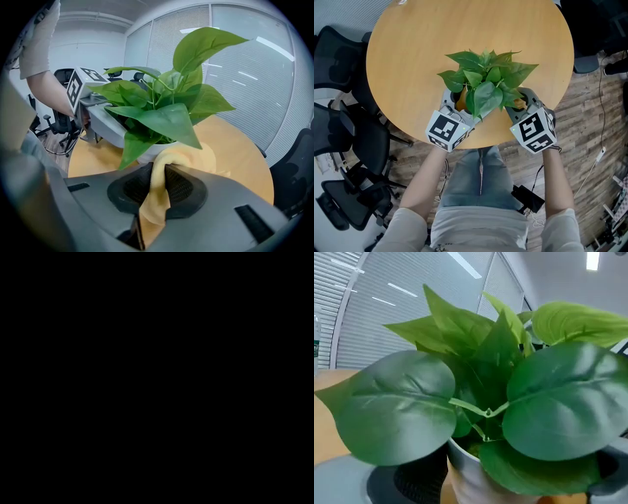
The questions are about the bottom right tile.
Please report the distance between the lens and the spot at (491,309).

About 1.512 metres.

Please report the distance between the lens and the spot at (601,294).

About 1.590 metres.

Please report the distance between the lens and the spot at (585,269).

About 1.460 metres.

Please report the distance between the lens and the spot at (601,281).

About 1.382 metres.

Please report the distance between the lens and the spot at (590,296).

About 1.846 metres.

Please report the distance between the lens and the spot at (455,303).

About 1.113 metres.

